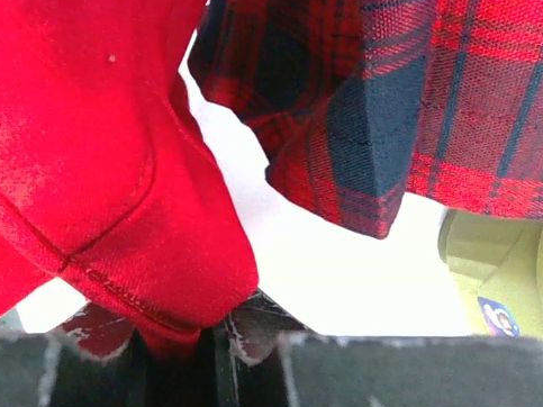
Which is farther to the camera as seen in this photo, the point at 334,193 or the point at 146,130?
the point at 334,193

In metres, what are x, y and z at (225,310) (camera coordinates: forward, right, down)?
(0.085, -0.008, 0.019)

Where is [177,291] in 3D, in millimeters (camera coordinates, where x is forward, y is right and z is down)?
(76, -15, 14)

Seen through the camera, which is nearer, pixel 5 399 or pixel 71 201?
pixel 5 399

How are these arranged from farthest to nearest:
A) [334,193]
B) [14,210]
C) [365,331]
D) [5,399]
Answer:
[365,331] → [334,193] → [14,210] → [5,399]

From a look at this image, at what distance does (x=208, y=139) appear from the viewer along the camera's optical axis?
458 millimetres

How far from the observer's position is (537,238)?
347 mm

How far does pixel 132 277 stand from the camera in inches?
2.80

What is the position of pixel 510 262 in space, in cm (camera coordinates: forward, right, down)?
(37.3, 16.5, 4.1)

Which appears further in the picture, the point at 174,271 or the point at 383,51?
the point at 383,51

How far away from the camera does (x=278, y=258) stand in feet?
1.54

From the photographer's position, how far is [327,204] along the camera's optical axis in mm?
185

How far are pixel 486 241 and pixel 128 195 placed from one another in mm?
395

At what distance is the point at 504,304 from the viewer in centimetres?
39.7

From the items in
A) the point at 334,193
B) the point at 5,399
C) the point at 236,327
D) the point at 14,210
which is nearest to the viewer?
the point at 5,399

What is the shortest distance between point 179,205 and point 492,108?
11.8 centimetres

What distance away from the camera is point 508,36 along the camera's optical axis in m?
0.14

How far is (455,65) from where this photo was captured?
15.0cm

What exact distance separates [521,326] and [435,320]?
0.12 meters

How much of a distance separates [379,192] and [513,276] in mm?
251

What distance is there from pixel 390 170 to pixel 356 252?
328 millimetres

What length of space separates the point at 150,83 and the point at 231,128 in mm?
401

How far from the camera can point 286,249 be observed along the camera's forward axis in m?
0.47
